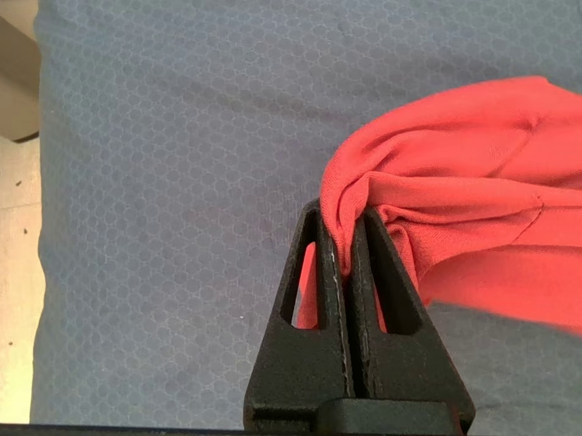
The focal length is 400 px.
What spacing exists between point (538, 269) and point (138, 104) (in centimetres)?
22.3

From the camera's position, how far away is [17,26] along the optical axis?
1.010 metres

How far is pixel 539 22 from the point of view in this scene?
20.2cm

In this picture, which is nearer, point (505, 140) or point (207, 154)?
point (505, 140)

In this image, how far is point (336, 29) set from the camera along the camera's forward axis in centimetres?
21.9

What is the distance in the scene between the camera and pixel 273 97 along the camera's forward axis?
21.9cm

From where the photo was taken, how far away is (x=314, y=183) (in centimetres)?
20.7

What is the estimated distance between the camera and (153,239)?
0.709 feet

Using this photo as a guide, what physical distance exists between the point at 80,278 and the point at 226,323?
9.2cm

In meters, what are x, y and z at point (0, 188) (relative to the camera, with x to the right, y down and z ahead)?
(-0.691, -0.071, 0.966)

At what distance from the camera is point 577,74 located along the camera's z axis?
0.195 metres

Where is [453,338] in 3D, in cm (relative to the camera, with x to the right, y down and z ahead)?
(7.6, 5.6, 18.1)

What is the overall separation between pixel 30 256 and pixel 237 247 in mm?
915

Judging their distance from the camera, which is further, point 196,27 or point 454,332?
point 196,27

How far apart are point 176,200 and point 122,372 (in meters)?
0.094

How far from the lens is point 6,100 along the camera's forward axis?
860mm

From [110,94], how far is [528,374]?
0.878ft

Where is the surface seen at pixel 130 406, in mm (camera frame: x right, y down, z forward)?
(-83, 97, 206)

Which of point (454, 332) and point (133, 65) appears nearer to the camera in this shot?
point (454, 332)

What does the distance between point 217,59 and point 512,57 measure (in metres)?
0.159

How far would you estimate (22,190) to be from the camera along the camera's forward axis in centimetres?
95.5
